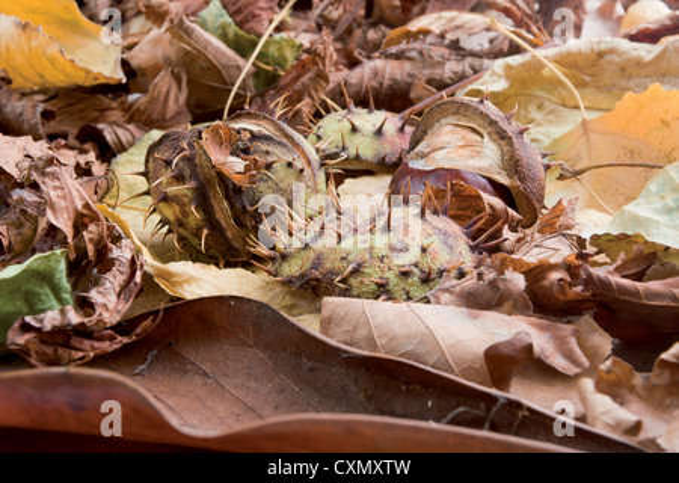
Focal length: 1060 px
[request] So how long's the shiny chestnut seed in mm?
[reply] 33 millimetres.
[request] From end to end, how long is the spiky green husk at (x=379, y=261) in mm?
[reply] 50 millimetres.
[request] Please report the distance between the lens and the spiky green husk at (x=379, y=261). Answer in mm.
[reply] 266 millimetres.
